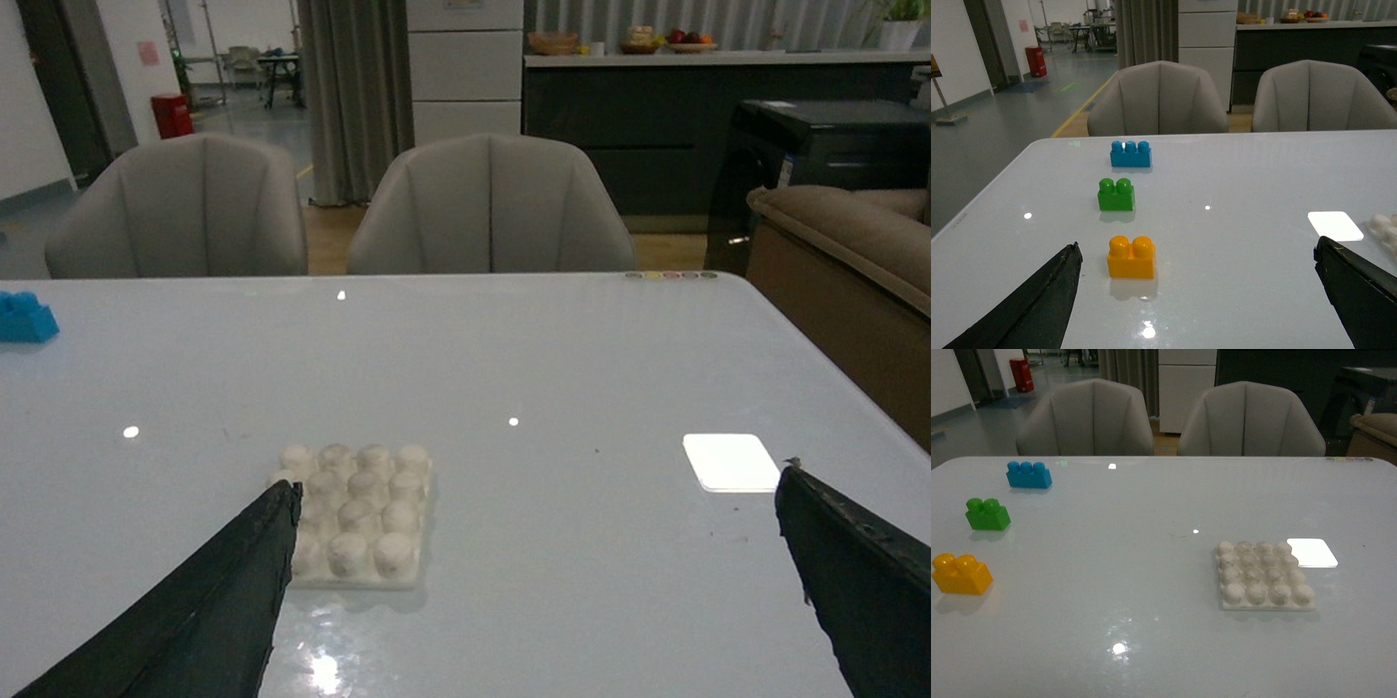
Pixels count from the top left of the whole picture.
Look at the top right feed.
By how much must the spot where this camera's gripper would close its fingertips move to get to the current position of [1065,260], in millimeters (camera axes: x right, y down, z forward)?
(-39, 4, -14)

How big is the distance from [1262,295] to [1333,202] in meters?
0.28

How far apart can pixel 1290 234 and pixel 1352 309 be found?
0.43 metres

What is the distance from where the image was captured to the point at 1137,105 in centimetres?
100.0

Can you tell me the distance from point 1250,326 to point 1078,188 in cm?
43.9

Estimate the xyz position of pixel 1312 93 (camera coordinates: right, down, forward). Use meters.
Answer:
(0.512, -0.294, 0.991)

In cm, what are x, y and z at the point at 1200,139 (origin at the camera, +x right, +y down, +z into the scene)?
(10.8, -11.6, 86.7)

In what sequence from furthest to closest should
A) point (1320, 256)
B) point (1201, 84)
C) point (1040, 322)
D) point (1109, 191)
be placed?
point (1201, 84)
point (1109, 191)
point (1320, 256)
point (1040, 322)

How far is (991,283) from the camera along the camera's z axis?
418 mm

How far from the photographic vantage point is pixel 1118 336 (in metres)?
0.34

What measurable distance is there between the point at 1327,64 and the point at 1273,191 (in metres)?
0.66

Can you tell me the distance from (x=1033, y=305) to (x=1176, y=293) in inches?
13.61

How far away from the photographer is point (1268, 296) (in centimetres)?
38.2

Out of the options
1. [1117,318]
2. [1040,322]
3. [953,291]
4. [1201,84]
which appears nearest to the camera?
[1040,322]

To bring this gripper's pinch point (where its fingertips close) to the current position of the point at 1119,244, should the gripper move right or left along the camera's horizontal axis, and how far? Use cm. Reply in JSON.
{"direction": "left", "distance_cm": 6.8}

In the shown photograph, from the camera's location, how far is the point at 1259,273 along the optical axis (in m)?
0.41

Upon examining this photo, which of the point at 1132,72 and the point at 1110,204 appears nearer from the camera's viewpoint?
the point at 1110,204

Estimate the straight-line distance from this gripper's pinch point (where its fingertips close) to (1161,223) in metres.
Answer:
0.42

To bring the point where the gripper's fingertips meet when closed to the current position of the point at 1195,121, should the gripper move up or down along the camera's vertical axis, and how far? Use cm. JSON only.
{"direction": "up", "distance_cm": 21.7}

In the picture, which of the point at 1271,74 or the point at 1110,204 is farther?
the point at 1271,74

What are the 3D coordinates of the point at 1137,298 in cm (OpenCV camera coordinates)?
(-3.4, 16.0, 38.4)

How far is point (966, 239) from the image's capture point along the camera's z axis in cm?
50.3

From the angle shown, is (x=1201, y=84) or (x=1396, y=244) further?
(x=1201, y=84)

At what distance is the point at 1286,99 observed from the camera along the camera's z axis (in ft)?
3.27

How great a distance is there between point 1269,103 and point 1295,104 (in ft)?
0.32

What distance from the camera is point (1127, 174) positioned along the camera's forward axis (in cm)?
68.6

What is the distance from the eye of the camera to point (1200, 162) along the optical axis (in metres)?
0.73
